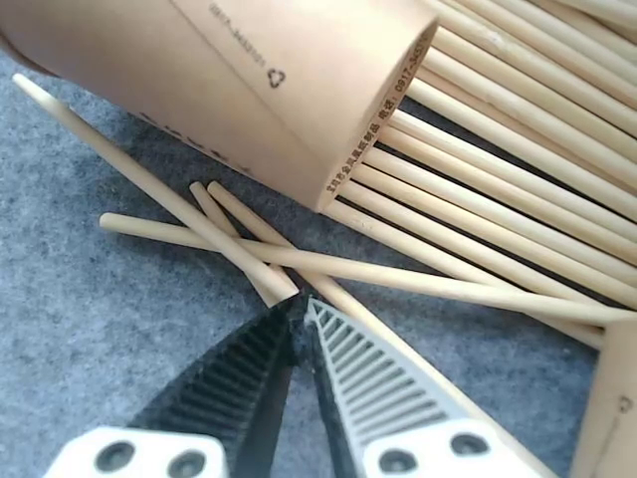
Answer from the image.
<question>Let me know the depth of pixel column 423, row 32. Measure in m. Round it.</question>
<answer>That's 0.09m.</answer>
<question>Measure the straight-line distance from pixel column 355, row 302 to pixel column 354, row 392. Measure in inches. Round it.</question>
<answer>About 2in apart.</answer>
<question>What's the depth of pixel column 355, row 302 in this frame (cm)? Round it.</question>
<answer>That's 13cm.</answer>
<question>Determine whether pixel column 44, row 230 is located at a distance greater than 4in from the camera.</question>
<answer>yep</answer>
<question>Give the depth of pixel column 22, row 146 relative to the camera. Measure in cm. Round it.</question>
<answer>About 15cm.</answer>
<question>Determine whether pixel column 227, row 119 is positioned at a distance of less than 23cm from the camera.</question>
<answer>yep</answer>
